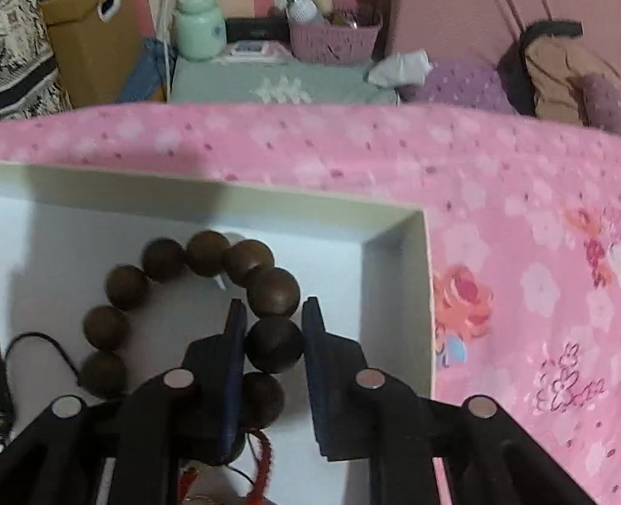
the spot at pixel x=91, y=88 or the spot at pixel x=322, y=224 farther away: The spot at pixel x=91, y=88
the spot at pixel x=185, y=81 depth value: 665 mm
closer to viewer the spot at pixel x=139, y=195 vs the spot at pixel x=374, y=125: The spot at pixel x=139, y=195
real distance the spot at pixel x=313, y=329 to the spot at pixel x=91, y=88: 665 mm
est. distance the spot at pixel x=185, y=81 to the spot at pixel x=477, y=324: 714 mm
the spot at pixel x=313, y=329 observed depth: 100 mm
